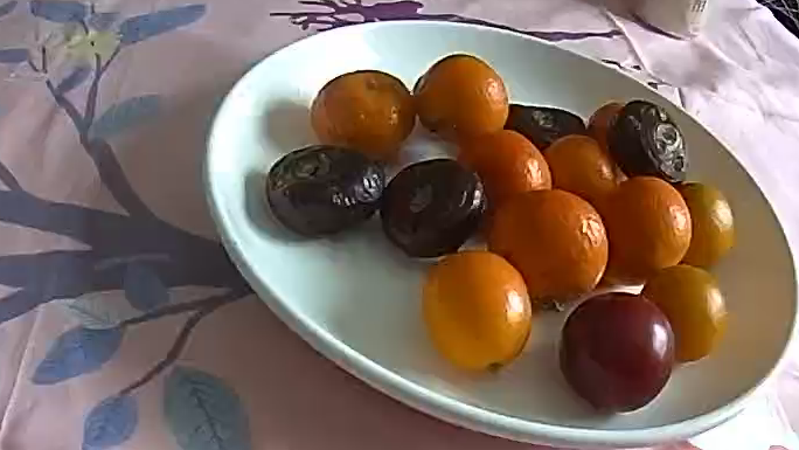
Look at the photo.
**If the orange @ (478,309) and the dark wrinkled fruit @ (322,187) swapped places, on which side of the dark wrinkled fruit @ (322,187) would the orange @ (478,309) then be in the image, left or right?
A) left B) right**
A

**With a dark bar growing down from the image's top, would the dark wrinkled fruit @ (322,187) stay uncovered longer than the orange @ (478,309)?
A) yes B) no**
B

**Would pulling the dark wrinkled fruit @ (322,187) toward the orange @ (478,309) mean dragging it to the left in the image?
A) no B) yes**
A

**Rotating the picture 90 degrees counterclockwise, which would sit farther left, the orange @ (478,309) or the dark wrinkled fruit @ (322,187)?
A) the orange B) the dark wrinkled fruit**
B

